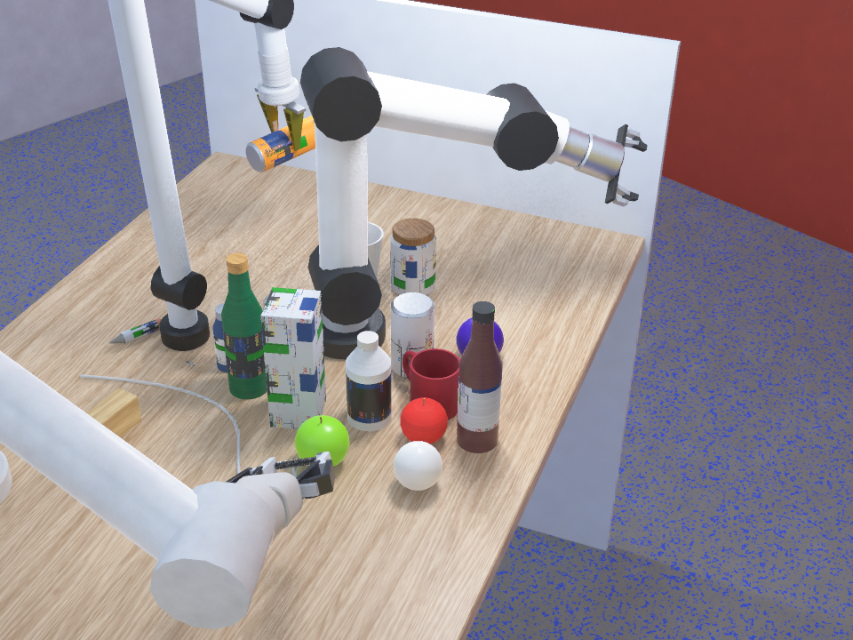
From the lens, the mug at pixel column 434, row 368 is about 1.74 meters away.
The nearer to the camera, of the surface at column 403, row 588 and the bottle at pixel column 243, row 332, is the surface at column 403, row 588.
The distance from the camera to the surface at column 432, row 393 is 1.68 meters.
